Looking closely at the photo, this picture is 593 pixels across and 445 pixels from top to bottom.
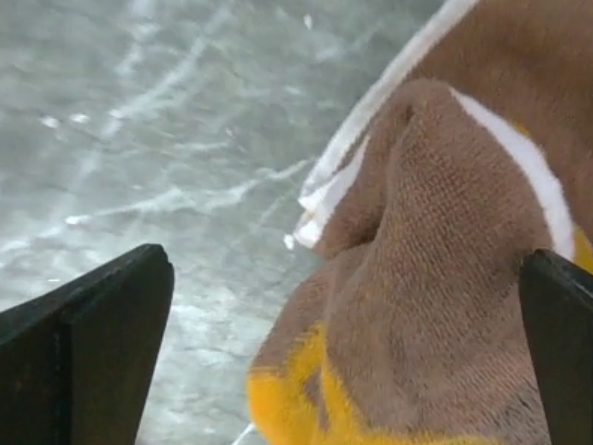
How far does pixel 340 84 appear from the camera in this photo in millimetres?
214

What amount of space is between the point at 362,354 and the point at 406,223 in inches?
1.37

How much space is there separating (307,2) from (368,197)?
71 millimetres

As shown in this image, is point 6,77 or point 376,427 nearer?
point 376,427

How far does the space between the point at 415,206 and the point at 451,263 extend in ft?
0.051

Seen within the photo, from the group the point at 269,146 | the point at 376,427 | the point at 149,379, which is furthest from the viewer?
the point at 269,146

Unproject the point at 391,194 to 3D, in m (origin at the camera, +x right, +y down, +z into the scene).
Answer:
(0.023, -0.007, 0.154)

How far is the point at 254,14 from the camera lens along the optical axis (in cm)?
21.4

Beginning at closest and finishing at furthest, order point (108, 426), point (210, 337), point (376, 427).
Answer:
point (108, 426)
point (376, 427)
point (210, 337)

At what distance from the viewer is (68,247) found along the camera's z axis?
0.246m

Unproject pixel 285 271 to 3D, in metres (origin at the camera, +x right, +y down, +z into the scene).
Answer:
(-0.003, 0.017, 0.233)

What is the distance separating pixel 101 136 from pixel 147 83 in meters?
0.025

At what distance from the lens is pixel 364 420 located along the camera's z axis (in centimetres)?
16.5

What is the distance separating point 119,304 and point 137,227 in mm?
119

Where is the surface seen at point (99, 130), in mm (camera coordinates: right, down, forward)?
(-67, -32, 233)

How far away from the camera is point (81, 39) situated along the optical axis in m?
0.226

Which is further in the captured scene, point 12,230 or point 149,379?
point 12,230

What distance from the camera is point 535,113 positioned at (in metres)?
0.197

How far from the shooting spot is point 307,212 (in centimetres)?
22.5

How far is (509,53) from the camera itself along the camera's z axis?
19.4 centimetres

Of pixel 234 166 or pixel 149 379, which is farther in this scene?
pixel 234 166

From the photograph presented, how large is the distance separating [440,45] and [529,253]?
3.22 inches

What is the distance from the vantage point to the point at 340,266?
190 mm
